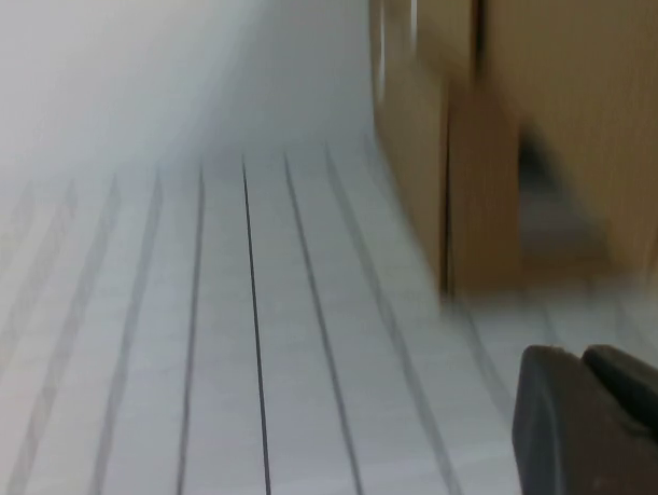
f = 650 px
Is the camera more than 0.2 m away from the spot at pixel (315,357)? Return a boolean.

True

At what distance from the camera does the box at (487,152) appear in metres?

0.403

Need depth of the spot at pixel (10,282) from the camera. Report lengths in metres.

0.537

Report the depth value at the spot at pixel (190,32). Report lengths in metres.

0.665

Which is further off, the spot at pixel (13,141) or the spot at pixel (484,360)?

spot at pixel (13,141)

